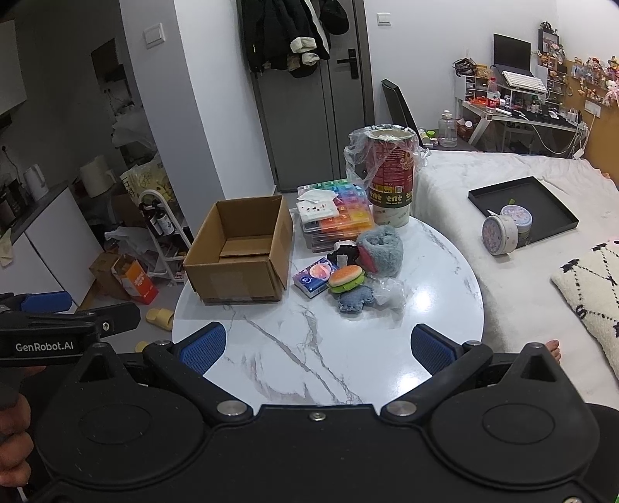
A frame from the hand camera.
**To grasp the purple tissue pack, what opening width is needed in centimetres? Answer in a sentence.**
The purple tissue pack is approximately 7.0 cm in width.

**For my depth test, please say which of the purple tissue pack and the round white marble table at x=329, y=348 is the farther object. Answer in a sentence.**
As for the purple tissue pack and the round white marble table, the farther away is the purple tissue pack.

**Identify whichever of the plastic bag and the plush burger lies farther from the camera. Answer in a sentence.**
Comparing how far the plastic bag and the plush burger are from the camera, the farther is the plastic bag.

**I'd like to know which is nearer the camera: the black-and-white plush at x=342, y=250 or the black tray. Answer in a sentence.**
Between the black-and-white plush at x=342, y=250 and the black tray, the lens is nearest to the black-and-white plush.

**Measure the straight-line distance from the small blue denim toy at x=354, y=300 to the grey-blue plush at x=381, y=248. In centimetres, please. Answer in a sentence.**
Measured point to point, the small blue denim toy and the grey-blue plush at x=381, y=248 are 9.8 cm apart.

